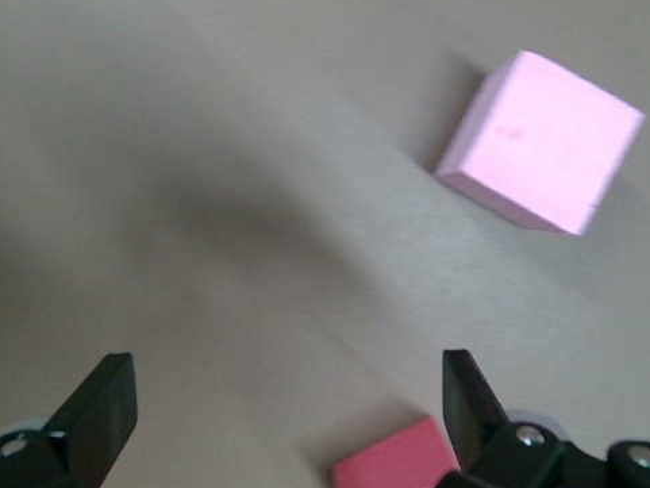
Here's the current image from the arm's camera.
Q: Need the vertical delta between the gripper's pointing axis and the pink block at column 412, row 460 in gripper coordinates.
1) 8.7 cm down
2) 8.7 cm up
A: 1
Q: How far must the jaws travel forward to reach the level of the pink block at column 412, row 460?
1) 7.2 cm
2) 4.1 cm
3) 12.8 cm
A: 1
Q: Sideways distance, fingertips to the pink block at column 412, row 460?
1) 5.3 cm to the right
2) 5.3 cm to the left
A: 1
